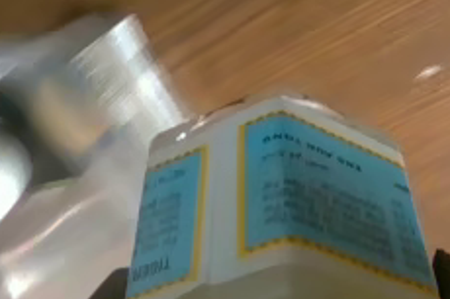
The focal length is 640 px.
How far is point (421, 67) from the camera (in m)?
0.290
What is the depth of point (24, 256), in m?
0.372
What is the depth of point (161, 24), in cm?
30.6
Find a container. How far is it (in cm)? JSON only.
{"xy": [280, 284], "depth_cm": 7.3}
